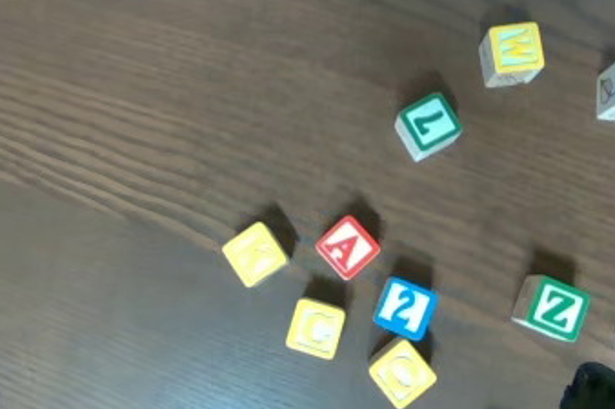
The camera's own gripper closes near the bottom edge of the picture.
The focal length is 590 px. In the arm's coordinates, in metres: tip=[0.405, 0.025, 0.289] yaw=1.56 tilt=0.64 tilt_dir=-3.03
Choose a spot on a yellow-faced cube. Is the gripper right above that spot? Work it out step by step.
Yellow-faced cube: pixel (401, 371)
Where the gripper would land: (308, 323)
Error right in the picture ~ 0.054 m
Error up in the picture ~ -0.027 m
Picture right, in the arm's axes = (cos(yaw), sin(yaw)) = (cos(1.56), sin(1.56)) = (0.011, 1.000)
Picture up, in the arm's axes = (-sin(yaw), cos(yaw)) = (-1.000, 0.011)
Move = error right * picture right + error up * picture up = 0.054 * (0.011, 1.000) + (-0.027) * (-1.000, 0.011) = (0.028, 0.054) m
Goal = tip + move = (0.405, 0.025) + (0.028, 0.054) = (0.433, 0.079) m
Length of the move = sqrt(0.028**2 + 0.054**2) = 0.061 m
Lined up (within 0.02 m)? 0.061 >= 0.02, so no
